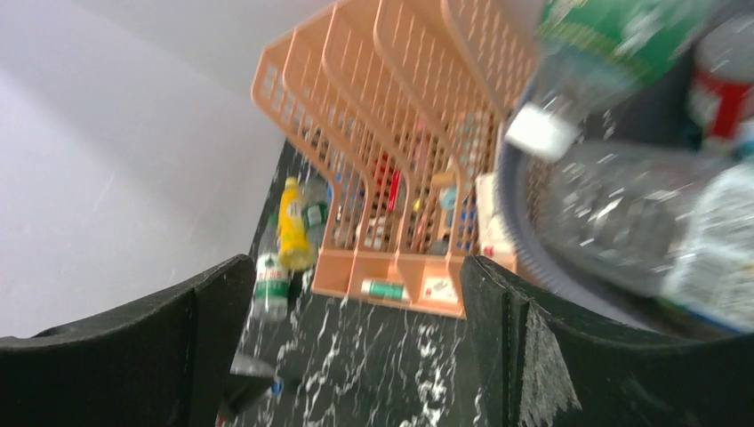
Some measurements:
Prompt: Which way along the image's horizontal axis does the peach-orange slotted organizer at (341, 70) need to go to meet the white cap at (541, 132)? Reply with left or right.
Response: Right

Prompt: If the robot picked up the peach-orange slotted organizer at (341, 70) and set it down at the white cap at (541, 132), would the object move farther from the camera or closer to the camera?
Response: Closer

